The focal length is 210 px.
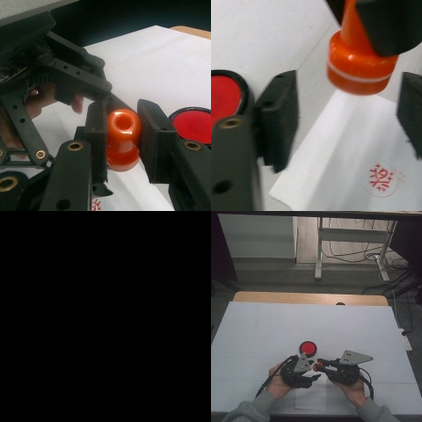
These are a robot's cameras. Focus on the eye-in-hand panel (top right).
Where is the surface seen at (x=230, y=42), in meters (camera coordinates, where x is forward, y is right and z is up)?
(0.224, -0.087, 0.064)

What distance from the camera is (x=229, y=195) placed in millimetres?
48

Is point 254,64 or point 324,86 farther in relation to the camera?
point 254,64

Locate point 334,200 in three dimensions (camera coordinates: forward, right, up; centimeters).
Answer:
(13.4, 1.1, -6.1)

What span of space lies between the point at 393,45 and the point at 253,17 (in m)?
0.214

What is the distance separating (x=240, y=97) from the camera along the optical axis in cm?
17.1

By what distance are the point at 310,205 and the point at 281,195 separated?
0.068 ft

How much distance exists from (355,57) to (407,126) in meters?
0.041

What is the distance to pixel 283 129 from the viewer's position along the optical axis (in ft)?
0.242

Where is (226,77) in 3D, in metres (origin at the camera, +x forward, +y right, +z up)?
(0.184, -0.075, 0.024)

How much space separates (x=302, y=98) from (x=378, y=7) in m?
0.127

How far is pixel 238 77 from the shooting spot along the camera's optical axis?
181 millimetres

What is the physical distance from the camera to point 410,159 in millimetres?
138

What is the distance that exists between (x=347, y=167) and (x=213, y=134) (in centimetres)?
9.8

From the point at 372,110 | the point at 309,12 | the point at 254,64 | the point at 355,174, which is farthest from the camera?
the point at 309,12

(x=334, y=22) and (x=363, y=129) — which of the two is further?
(x=334, y=22)

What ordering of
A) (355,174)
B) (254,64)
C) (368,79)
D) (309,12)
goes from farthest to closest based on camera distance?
(309,12) > (254,64) > (355,174) > (368,79)

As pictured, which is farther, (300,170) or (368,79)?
(300,170)

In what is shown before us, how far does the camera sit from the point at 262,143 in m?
0.076

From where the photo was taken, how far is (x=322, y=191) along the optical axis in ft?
0.453

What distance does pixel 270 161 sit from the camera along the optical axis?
0.078 m

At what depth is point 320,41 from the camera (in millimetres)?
206

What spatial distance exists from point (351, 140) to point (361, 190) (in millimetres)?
35
